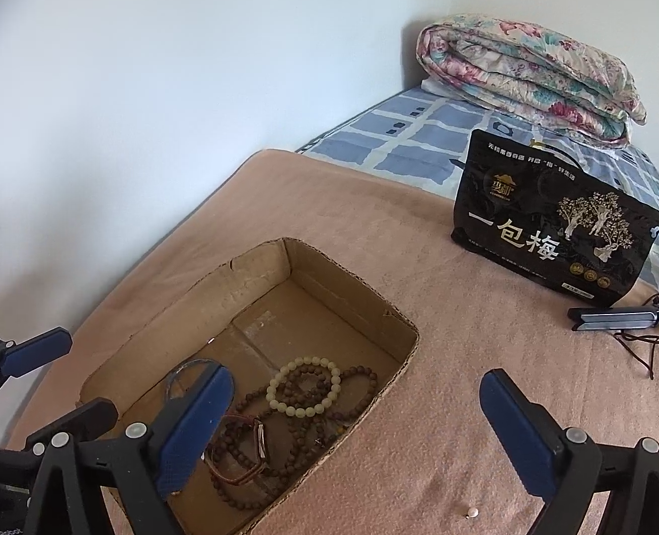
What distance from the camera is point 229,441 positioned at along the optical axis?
8.46 inches

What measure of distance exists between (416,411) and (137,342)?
0.246 metres

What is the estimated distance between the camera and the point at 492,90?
71.5 centimetres

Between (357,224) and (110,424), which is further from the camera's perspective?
(357,224)

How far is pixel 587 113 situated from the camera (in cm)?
58.4

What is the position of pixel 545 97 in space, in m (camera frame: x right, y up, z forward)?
(0.616, 0.508, 0.636)

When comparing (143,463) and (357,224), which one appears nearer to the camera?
(143,463)

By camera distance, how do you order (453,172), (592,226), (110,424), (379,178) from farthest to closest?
(453,172) → (379,178) → (592,226) → (110,424)

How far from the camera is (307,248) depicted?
0.911 ft

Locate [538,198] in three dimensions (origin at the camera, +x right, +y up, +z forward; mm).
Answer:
(213, 74, 260)

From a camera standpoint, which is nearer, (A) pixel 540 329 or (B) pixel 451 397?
(B) pixel 451 397

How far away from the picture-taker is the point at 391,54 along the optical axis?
0.731m

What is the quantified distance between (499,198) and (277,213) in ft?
0.923

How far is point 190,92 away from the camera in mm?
347

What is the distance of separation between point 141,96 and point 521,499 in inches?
22.61

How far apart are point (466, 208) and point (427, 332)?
14.6 centimetres

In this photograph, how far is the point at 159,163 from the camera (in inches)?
14.18

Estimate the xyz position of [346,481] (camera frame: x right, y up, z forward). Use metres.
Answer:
(0.010, -0.165, 0.197)

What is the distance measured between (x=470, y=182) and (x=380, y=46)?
62.6cm

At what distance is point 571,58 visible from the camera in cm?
49.4

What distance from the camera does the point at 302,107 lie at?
1.826 feet

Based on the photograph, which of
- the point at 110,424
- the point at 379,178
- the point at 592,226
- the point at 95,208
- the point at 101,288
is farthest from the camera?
the point at 379,178

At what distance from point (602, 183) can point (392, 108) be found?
2.136ft
